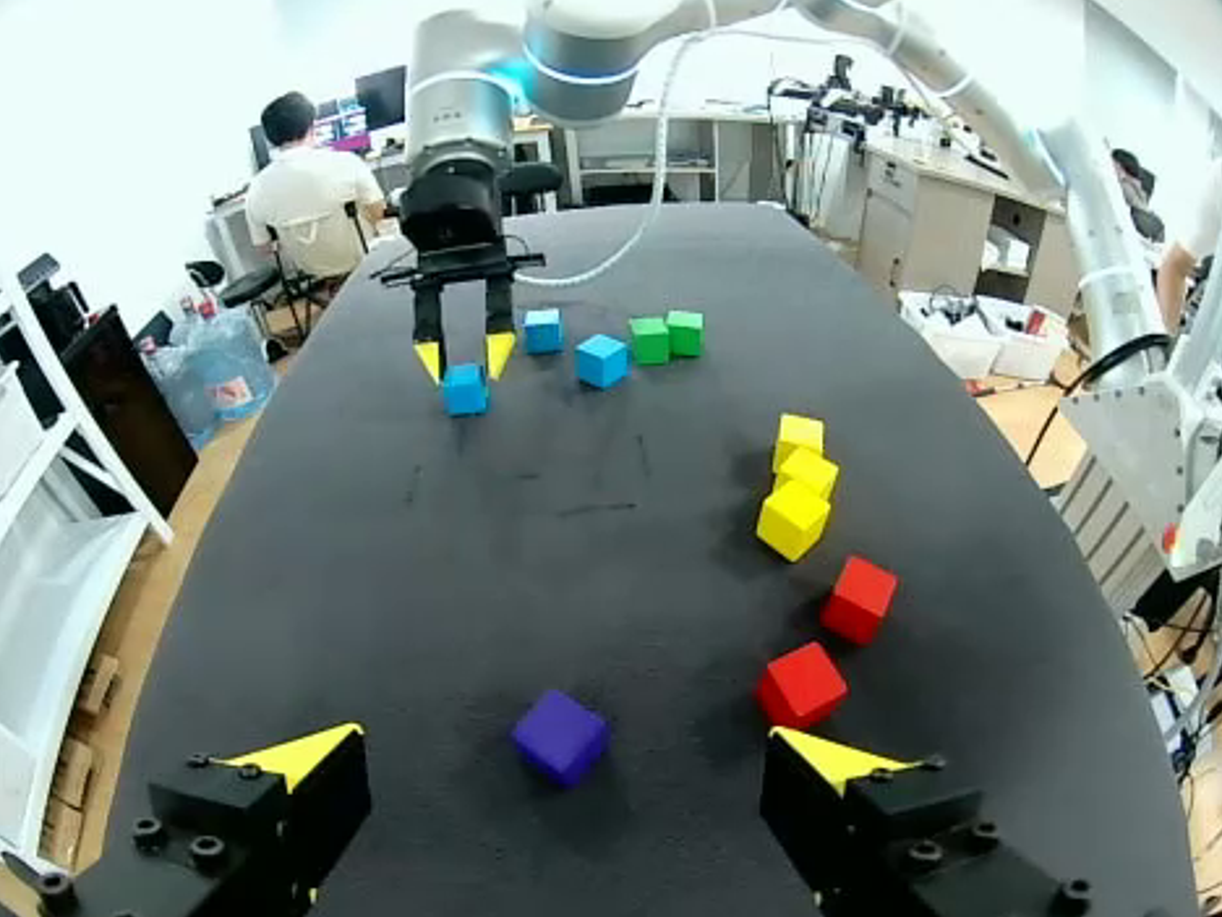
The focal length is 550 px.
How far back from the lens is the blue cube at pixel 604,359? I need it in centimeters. The camera is 42 cm from the blue cube at pixel 604,359.
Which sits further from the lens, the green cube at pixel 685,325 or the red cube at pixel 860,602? The green cube, I'd say.
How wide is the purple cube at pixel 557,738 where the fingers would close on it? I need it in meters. 0.04 m
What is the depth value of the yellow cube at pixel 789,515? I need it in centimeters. That's 29 cm.
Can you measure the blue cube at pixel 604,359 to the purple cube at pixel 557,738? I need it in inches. Somewhere around 12 in.
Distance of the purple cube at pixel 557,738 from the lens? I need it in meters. The depth is 0.23 m.
